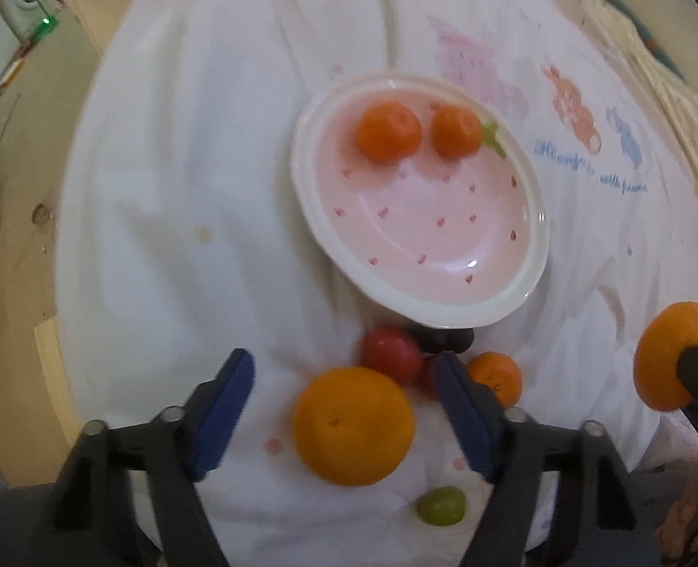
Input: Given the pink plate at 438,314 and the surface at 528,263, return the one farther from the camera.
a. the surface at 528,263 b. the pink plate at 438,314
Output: a
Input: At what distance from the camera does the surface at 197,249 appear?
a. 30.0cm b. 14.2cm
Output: b
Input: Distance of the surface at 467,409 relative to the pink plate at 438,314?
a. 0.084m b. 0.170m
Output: a
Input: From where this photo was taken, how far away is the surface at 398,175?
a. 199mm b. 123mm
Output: a
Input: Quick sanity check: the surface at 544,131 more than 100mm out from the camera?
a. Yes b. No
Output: a
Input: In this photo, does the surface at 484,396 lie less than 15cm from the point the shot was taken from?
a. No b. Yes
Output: b
